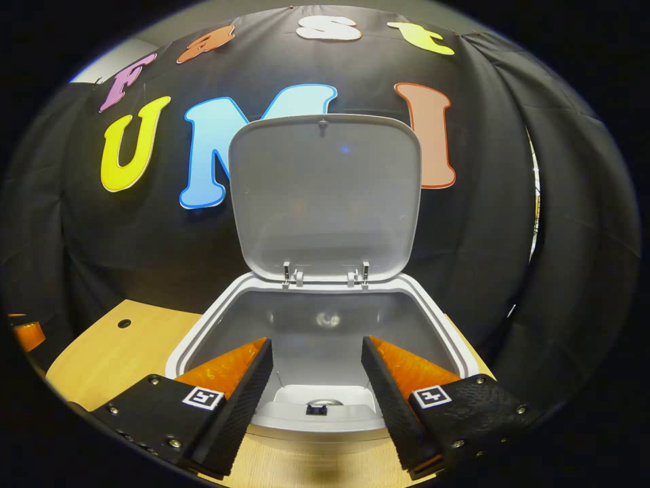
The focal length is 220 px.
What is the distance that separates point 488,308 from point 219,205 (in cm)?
75.8

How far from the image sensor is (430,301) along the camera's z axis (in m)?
0.18

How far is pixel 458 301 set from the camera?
19.65 inches

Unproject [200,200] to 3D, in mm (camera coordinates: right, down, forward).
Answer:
(-258, -107, 390)

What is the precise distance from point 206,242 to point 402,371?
1.541 feet

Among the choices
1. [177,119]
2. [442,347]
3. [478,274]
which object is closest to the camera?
[442,347]

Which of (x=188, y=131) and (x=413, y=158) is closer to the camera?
(x=413, y=158)

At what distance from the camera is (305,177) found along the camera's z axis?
0.632ft

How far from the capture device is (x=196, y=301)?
0.50 m

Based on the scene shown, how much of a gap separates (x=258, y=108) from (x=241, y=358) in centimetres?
46.5

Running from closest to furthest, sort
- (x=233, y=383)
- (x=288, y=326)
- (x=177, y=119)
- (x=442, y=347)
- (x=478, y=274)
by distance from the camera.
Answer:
(x=233, y=383)
(x=442, y=347)
(x=288, y=326)
(x=177, y=119)
(x=478, y=274)

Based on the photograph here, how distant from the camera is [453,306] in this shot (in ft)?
1.66

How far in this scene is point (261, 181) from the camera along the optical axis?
193mm

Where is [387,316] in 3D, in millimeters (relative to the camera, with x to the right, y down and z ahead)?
(79, 102, 248)

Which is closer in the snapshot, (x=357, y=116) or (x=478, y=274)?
(x=357, y=116)

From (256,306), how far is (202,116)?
0.46 m

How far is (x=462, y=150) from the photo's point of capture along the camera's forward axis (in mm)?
384

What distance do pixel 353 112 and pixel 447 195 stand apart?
0.28m

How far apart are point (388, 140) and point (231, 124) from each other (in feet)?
1.14

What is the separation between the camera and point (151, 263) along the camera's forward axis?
1.490ft

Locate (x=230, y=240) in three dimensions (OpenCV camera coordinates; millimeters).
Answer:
(-202, -10, 433)

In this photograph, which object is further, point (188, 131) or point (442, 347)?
point (188, 131)

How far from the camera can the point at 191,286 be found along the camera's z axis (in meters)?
0.48
